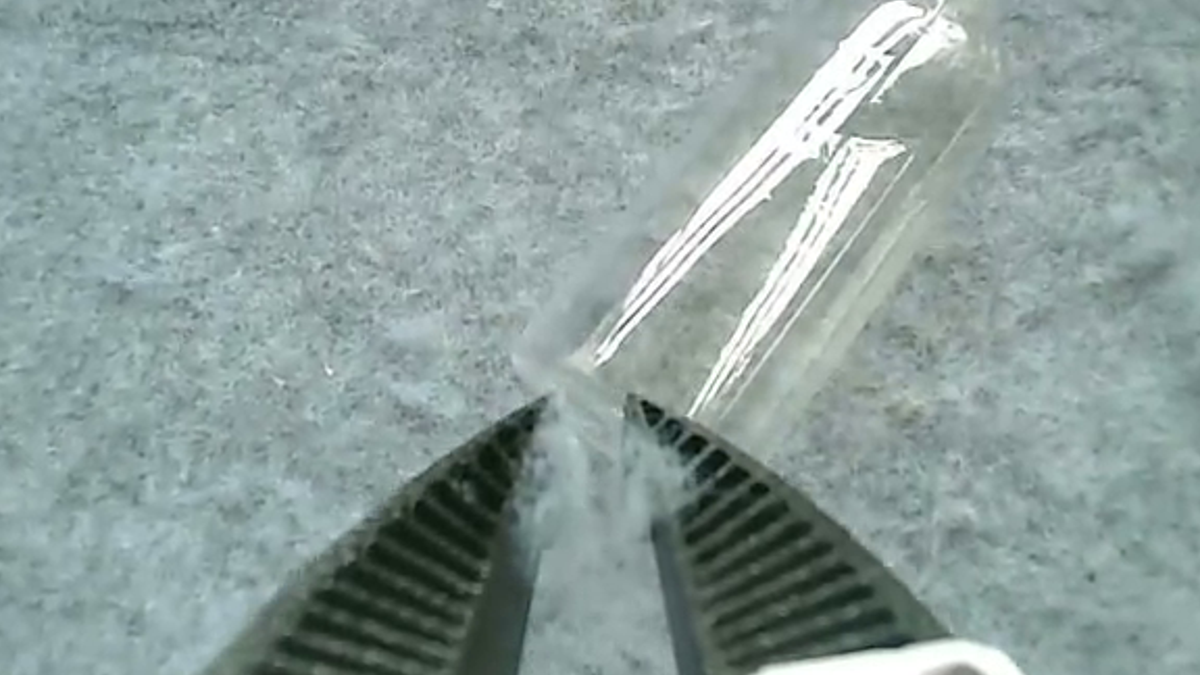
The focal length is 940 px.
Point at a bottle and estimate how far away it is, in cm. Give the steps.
Position in the image: (726, 294)
Edges: (695, 108), (903, 265)
Span in the image = √((903 - 695)² + (265 - 108)²) = 261 px
True span ≈ 5.1 cm
Depth = focal length · true span / span in the image = 940 · 5.1 / 261 = 18.4 cm
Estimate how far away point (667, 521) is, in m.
0.107
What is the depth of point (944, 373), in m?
0.164
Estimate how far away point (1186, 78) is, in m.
0.181
